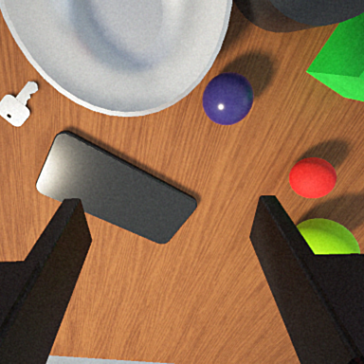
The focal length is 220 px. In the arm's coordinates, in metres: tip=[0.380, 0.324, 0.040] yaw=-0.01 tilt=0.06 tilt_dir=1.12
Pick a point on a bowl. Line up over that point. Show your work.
Bowl: at (119, 48)
Where the gripper would land: (165, 122)
Error right in the image ≈ -0.034 m
Error up in the image ≈ 0.058 m
Image right, in the arm's axes = (cos(yaw), sin(yaw)) = (cos(-0.01), sin(-0.01)) = (1.000, -0.010)
Image up, in the arm's axes = (-sin(yaw), cos(yaw)) = (0.010, 1.000)
Move = error right × image right + error up × image up = -0.034 × (1.000, -0.010) + 0.058 × (0.010, 1.000) = (-0.033, 0.058) m
Goal = tip + move = (0.380, 0.324) + (-0.033, 0.058) = (0.347, 0.382) m
Distance to move = √((-0.033)² + 0.058²) = 0.067 m
Lined up already (within 0.02 m)? 0.067 ≥ 0.02, so no
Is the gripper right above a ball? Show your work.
Ball: at (228, 98)
Where the gripper would land: (165, 122)
Error right in the image ≈ 0.045 m
Error up in the image ≈ 0.026 m
Image right, in the arm's axes = (cos(yaw), sin(yaw)) = (cos(-0.01), sin(-0.01)) = (1.000, -0.010)
Image up, in the arm's axes = (-sin(yaw), cos(yaw)) = (0.010, 1.000)
Move = error right × image right + error up × image up = 0.045 × (1.000, -0.010) + 0.026 × (0.010, 1.000) = (0.045, 0.026) m
Goal = tip + move = (0.380, 0.324) + (0.045, 0.026) = (0.425, 0.350) m
Distance to move = √(0.045² + 0.026²) = 0.052 m
Lined up (within 0.02 m)? 0.052 ≥ 0.02, so no
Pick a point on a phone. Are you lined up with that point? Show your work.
Phone: at (113, 189)
Where the gripper would land: (165, 122)
Error right in the image ≈ -0.054 m
Error up in the image ≈ -0.065 m
Image right, in the arm's axes = (cos(yaw), sin(yaw)) = (cos(-0.01), sin(-0.01)) = (1.000, -0.010)
Image up, in the arm's axes = (-sin(yaw), cos(yaw)) = (0.010, 1.000)
Move = error right × image right + error up × image up = -0.054 × (1.000, -0.010) + (-0.065) × (0.010, 1.000) = (-0.055, -0.064) m
Goal = tip + move = (0.380, 0.324) + (-0.055, -0.064) = (0.325, 0.260) m
Distance to move = √((-0.055)² + (-0.064)²) = 0.084 m
Lined up (within 0.02 m)? 0.084 ≥ 0.02, so no
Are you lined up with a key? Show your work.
Key: at (17, 104)
Where the gripper would land: (165, 122)
Error right in the image ≈ -0.123 m
Error up in the image ≈ 0.017 m
Image right, in the arm's axes = (cos(yaw), sin(yaw)) = (cos(-0.01), sin(-0.01)) = (1.000, -0.010)
Image up, in the arm's axes = (-sin(yaw), cos(yaw)) = (0.010, 1.000)
Move = error right × image right + error up × image up = -0.123 × (1.000, -0.010) + 0.017 × (0.010, 1.000) = (-0.123, 0.018) m
Goal = tip + move = (0.380, 0.324) + (-0.123, 0.018) = (0.257, 0.342) m
Distance to move = √((-0.123)² + 0.018²) = 0.124 m
Lined up (within 0.02 m)? 0.124 ≥ 0.02, so no
